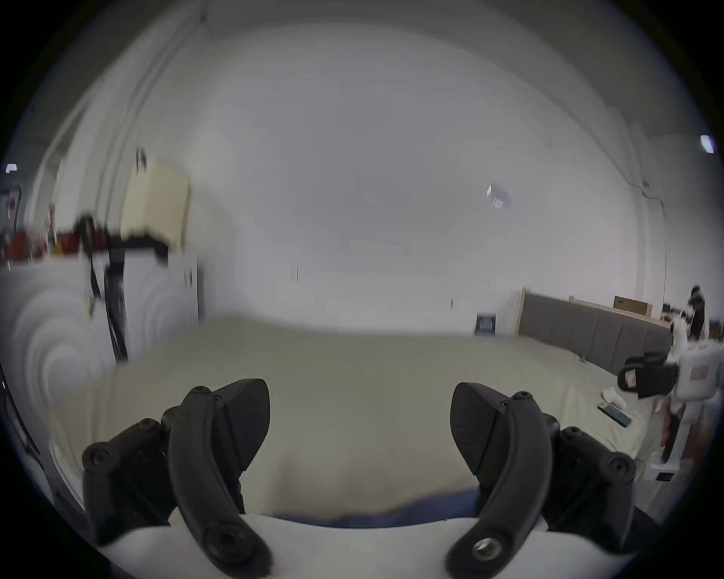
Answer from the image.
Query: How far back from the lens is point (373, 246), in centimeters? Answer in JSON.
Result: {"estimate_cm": 119.7}
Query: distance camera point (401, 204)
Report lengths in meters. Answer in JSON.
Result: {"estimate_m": 1.180}
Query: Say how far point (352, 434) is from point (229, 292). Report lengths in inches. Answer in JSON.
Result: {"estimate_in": 44.7}
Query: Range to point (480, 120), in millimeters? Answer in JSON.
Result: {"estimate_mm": 1128}
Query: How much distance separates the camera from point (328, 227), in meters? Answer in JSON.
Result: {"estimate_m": 1.164}
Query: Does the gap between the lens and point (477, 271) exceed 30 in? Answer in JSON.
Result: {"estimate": true}
